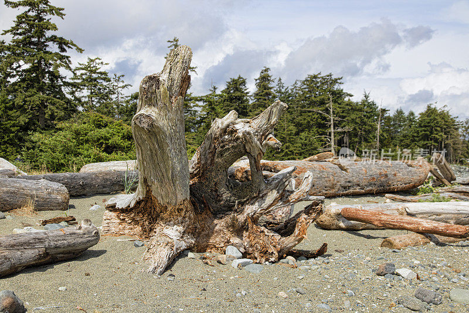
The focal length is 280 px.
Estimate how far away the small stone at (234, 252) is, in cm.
384.6
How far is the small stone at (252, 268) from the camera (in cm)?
352.5
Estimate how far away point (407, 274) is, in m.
3.354
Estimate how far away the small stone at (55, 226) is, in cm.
451.2
